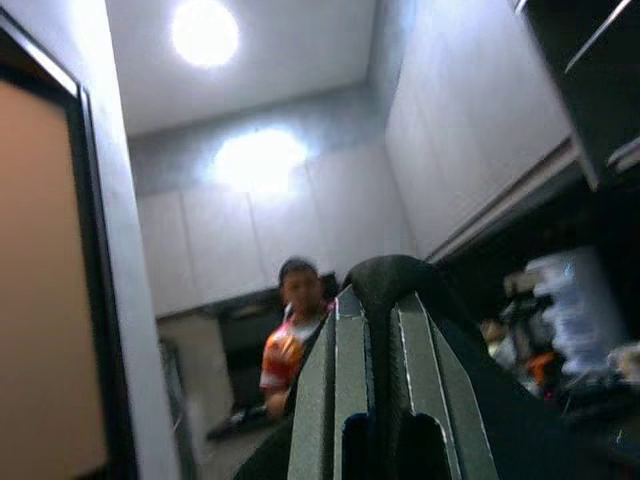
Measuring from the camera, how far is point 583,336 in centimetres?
115.0

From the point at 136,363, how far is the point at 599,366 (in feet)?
3.940

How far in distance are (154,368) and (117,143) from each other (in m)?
0.631

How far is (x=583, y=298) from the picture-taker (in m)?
1.160

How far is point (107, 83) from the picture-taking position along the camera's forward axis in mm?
1200

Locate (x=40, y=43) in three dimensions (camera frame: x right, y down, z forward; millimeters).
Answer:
(-633, -440, 911)

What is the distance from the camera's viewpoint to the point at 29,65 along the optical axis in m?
0.874

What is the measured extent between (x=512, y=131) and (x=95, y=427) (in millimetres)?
1210

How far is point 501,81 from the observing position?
1.098 metres

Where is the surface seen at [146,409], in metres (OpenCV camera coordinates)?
(-0.414, 0.397, 0.950)

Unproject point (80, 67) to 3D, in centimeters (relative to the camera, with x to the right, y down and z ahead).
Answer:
(-63.3, -44.9, 105.8)

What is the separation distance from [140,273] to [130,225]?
13.3 cm

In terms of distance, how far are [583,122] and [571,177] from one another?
18.0cm

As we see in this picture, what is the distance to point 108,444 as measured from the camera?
0.841 m

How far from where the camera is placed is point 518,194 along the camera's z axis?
3.752 feet

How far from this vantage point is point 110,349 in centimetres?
88.9

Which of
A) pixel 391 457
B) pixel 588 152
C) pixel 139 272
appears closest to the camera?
pixel 391 457

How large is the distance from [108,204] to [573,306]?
1.301m

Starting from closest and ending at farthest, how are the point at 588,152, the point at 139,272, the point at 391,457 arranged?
1. the point at 391,457
2. the point at 588,152
3. the point at 139,272

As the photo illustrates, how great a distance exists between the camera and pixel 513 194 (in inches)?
46.08

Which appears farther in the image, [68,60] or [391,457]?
[68,60]

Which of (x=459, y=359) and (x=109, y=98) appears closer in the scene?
(x=459, y=359)

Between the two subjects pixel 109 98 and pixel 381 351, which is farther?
pixel 109 98
